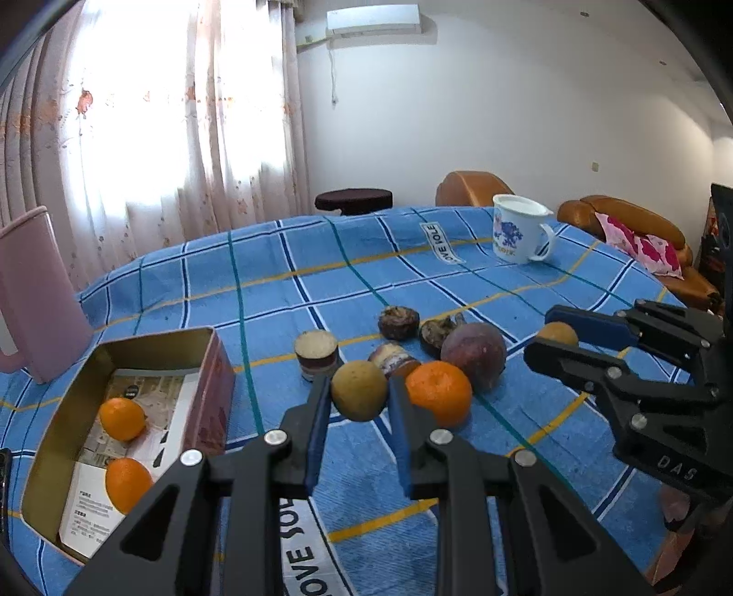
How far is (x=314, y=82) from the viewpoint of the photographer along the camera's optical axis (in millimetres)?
1859

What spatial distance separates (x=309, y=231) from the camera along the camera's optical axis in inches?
15.49

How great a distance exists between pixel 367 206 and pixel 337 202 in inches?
8.66

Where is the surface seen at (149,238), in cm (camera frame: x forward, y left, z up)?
(91.5, 88.6, 31.8)

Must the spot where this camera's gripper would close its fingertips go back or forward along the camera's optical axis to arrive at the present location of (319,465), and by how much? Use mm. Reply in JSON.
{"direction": "back", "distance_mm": 53}

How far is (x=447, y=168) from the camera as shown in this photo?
214.7 centimetres

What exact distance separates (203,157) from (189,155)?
0.08 metres

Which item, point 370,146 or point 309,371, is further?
point 370,146

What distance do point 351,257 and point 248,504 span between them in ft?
1.20

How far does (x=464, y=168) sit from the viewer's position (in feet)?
6.95

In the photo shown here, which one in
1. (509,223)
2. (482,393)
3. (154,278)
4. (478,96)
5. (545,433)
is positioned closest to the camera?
(545,433)

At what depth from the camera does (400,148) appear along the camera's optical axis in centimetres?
212.8

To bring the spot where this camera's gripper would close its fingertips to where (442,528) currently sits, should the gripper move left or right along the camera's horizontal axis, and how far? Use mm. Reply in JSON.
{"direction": "right", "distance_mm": 20}

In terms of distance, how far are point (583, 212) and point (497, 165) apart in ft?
2.95

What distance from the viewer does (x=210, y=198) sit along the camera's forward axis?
3.834 ft

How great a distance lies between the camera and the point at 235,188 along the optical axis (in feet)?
4.69

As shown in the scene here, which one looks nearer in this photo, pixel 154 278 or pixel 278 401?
pixel 278 401

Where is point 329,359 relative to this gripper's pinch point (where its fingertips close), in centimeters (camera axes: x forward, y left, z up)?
(7.3, 2.1, 0.1)

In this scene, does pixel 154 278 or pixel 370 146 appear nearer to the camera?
pixel 154 278

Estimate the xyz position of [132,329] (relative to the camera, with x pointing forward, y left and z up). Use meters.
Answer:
(0.281, 0.298, -0.021)

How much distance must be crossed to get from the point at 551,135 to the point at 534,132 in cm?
20.5

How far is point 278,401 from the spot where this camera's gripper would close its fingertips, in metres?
0.09

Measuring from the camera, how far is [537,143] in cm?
184.5

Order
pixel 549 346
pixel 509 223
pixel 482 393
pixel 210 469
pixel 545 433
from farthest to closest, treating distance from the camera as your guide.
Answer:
pixel 509 223 > pixel 482 393 > pixel 545 433 > pixel 549 346 > pixel 210 469

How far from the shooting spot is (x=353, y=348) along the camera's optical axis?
0.807 ft

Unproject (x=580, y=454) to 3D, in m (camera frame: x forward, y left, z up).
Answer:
(0.128, -0.151, -0.096)

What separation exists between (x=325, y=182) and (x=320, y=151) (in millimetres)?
297
